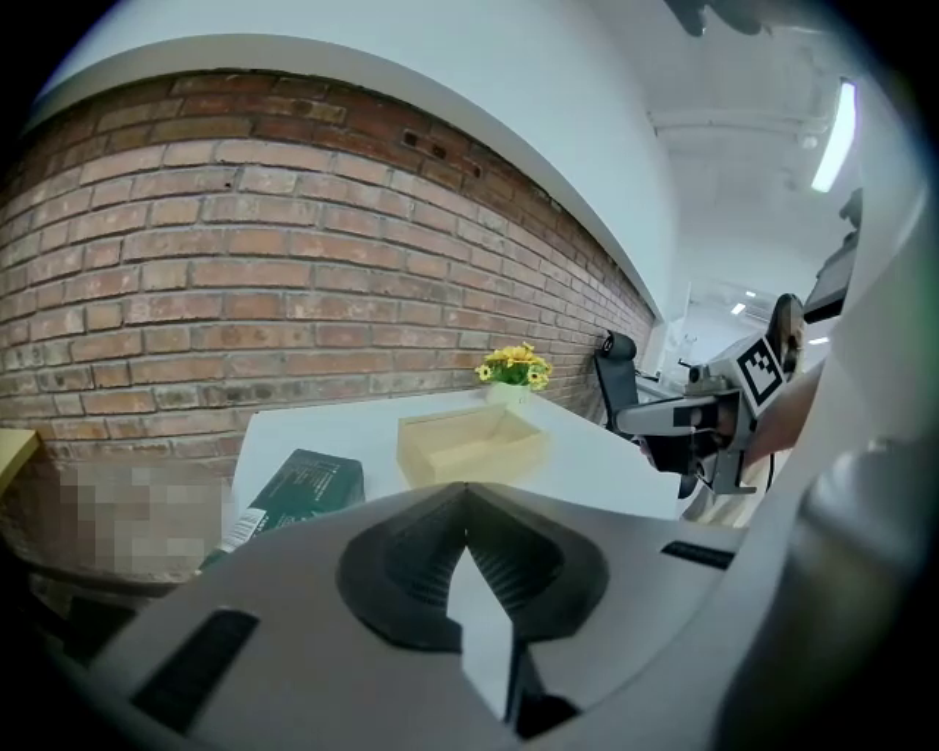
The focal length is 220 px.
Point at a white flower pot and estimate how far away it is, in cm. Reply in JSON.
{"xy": [501, 392], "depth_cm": 58.1}
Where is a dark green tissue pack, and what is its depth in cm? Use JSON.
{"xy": [311, 486], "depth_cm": 16.1}
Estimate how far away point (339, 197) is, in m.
0.33
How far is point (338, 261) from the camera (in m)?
0.38
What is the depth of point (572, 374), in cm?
115.2
